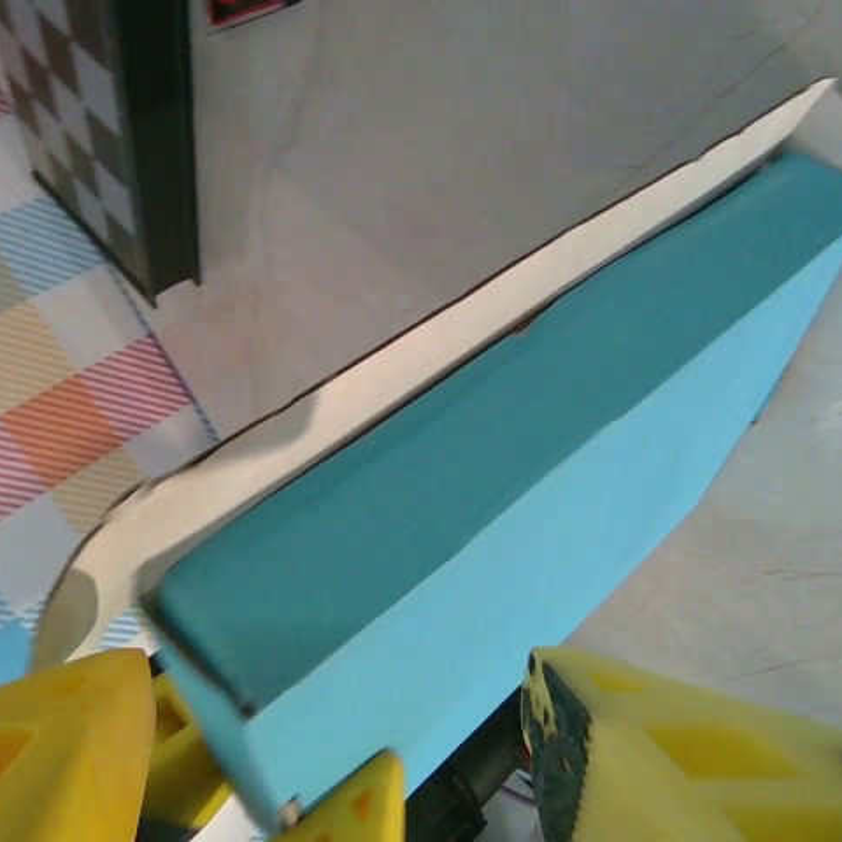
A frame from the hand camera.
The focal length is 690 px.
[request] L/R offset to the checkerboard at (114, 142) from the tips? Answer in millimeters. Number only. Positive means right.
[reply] -131
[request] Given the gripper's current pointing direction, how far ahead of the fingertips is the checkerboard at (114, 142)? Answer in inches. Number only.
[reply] 14.9
